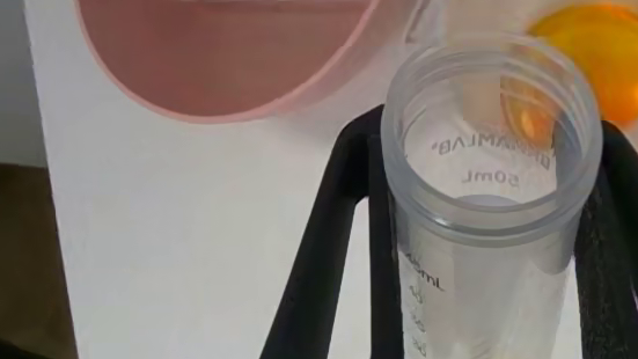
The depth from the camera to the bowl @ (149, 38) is 34.5 cm.
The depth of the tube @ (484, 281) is 10.9 cm.
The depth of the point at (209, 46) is 36.0 cm.
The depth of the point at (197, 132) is 40.7 cm.
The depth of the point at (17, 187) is 155.9 cm.
